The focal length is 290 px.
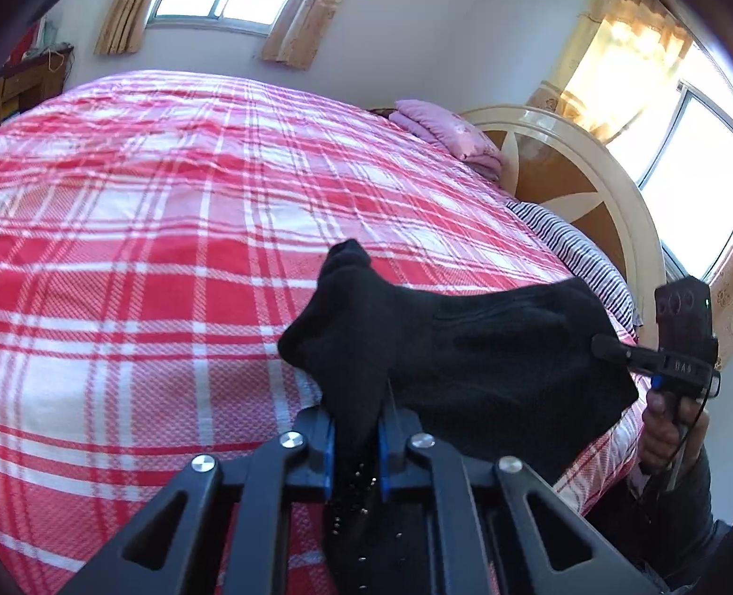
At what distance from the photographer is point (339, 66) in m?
1.618

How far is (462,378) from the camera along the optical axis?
0.158m

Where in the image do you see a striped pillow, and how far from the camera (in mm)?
[576,249], 745 mm

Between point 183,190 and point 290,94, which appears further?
point 290,94

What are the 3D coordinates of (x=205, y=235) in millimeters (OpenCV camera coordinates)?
(-114, -46, 181)

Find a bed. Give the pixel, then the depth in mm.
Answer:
(152,201), 179 mm

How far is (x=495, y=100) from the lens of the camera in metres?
1.342

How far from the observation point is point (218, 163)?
264 mm

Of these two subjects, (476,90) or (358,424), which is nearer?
(358,424)

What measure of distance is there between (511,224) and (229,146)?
707 mm

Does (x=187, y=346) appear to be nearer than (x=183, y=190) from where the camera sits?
Yes

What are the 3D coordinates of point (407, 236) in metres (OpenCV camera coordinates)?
(0.045, -0.068, 0.316)

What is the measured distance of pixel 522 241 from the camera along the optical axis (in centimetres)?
65.3

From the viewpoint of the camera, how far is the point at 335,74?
1665mm

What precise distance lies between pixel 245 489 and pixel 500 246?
1.774ft

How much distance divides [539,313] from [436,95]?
2.273m

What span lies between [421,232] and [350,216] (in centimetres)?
9.6

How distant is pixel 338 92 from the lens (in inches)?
70.00

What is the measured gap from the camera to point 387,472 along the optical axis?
0.222 feet

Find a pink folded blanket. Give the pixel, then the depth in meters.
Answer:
[447, 130], 1.104 meters
